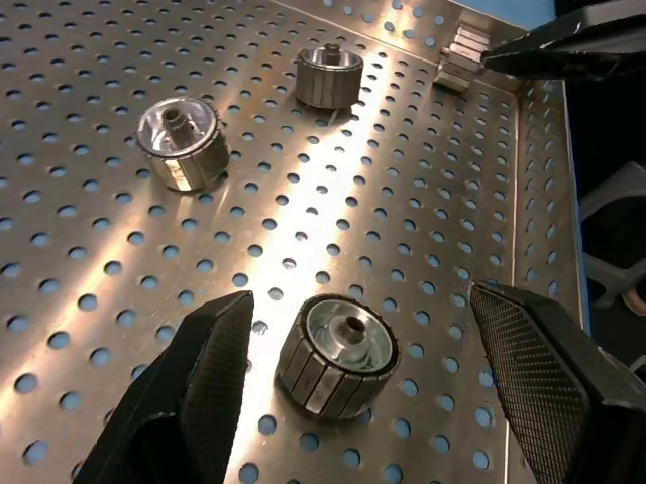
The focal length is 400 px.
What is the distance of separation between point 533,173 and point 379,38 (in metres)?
0.145

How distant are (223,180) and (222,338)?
12.3cm

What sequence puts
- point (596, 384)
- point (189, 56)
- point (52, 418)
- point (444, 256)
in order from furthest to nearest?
point (189, 56), point (444, 256), point (52, 418), point (596, 384)

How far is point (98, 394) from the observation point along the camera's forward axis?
0.132 metres

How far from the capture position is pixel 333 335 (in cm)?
13.0

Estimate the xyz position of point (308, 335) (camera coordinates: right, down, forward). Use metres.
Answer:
(-0.005, 0.029, 0.128)

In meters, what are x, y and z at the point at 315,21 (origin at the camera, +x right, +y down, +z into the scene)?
(-0.006, -0.159, 0.281)

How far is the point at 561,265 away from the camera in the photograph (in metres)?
0.192

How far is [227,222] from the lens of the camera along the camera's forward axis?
0.590 ft

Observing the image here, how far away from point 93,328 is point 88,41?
0.567ft

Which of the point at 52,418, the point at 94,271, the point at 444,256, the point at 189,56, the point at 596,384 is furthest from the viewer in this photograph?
the point at 189,56

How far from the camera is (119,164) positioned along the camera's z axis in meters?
0.184

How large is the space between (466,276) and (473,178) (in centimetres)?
6.8

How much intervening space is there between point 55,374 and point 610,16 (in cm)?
21.7

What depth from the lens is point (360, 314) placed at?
138 millimetres

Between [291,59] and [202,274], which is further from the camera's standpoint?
[291,59]

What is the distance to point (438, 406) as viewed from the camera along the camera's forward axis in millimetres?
155

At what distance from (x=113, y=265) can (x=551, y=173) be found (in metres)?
0.233

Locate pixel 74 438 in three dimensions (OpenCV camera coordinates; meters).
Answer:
(-0.079, 0.062, 0.124)

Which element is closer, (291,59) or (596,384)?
(596,384)

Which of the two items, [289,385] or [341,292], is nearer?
[289,385]

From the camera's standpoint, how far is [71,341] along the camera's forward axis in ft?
0.455

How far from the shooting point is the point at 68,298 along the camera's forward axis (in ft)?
0.480
